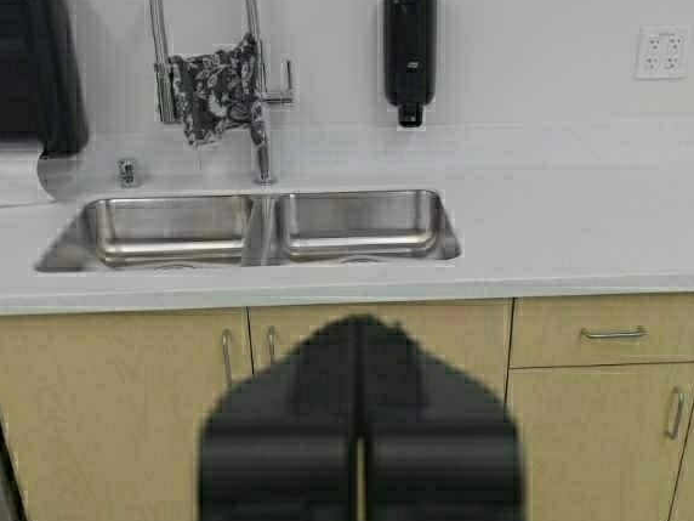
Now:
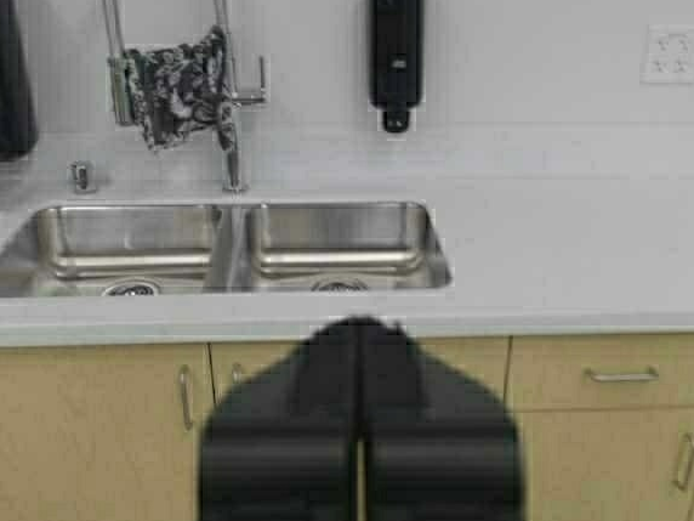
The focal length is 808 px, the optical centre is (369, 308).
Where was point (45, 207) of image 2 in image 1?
[96, 199]
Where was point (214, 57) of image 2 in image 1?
[247, 62]
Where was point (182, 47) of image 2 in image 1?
[219, 54]
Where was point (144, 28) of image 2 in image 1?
[184, 38]
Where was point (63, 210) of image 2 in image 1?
[112, 202]
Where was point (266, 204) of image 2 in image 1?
[293, 194]
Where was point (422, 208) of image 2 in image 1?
[435, 195]
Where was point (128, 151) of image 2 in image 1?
[166, 150]
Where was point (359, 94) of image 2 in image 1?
[378, 93]
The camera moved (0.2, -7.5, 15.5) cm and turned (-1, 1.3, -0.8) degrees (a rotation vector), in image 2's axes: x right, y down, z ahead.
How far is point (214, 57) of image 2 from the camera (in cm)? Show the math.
Match in image 1: (247, 62)
Lens distortion: small
Corrected for the turn = (247, 62) rotated by (1, -1.3, 0.8) degrees = (231, 44)
Parallax in x = 231 - 214 = 17 px
Pixels from centre = 231 - 369 = -138 px
Depth = (focal length * move right - pixels from centre * move ahead) / parallax = (808 * 0.2 - (-138) * 15.5) / 17 = (161.6 - (-2139)) / 17 = 2300.6 / 17 = 135.3 cm
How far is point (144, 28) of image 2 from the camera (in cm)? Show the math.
Match in image 1: (184, 38)
Lens distortion: small
Corrected for the turn = (184, 38) rotated by (1, -1.3, 0.8) degrees = (167, 18)
Parallax in x = 167 - 144 = 23 px
Pixels from centre = 167 - 369 = -202 px
Depth = (focal length * move right - pixels from centre * move ahead) / parallax = (808 * 0.2 - (-202) * 15.5) / 23 = (161.6 - (-3131)) / 23 = 3292.6 / 23 = 143.2 cm
